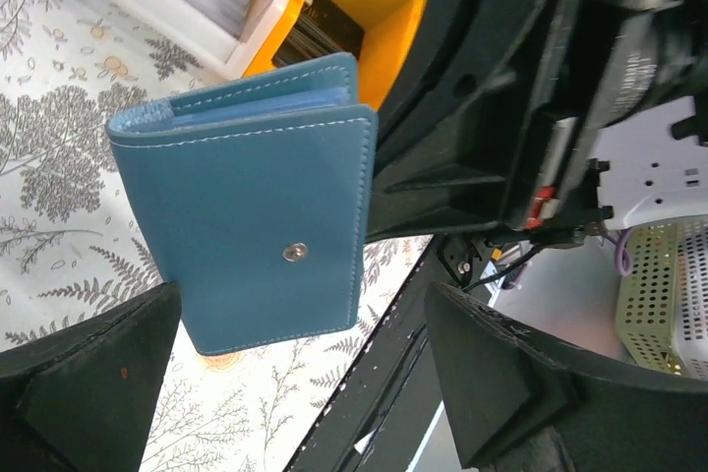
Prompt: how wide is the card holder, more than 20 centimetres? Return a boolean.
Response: false

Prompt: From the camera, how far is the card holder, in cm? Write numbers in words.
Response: twelve centimetres

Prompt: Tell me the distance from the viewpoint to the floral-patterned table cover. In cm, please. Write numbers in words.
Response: twenty-seven centimetres

